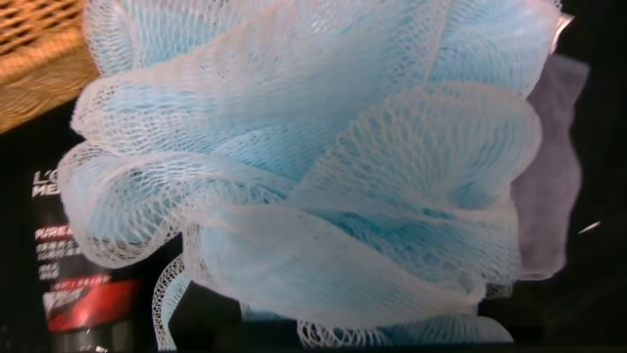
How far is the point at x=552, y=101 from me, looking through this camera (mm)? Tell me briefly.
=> Measured from the camera, the point at x=552, y=101 is 240 mm away.
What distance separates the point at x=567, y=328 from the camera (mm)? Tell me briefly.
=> From where the picture was taken, the point at x=567, y=328 is about 276 mm away.
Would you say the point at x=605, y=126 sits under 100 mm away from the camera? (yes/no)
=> No.
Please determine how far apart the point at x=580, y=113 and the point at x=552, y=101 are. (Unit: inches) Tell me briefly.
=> The distance from the point at x=580, y=113 to the point at x=552, y=101 is 1.2 in.
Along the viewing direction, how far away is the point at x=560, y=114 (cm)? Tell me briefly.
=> The distance from the camera to the point at x=560, y=114 is 23.8 cm.
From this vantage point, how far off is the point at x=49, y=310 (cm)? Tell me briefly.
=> The depth of the point at x=49, y=310 is 17.6 cm.
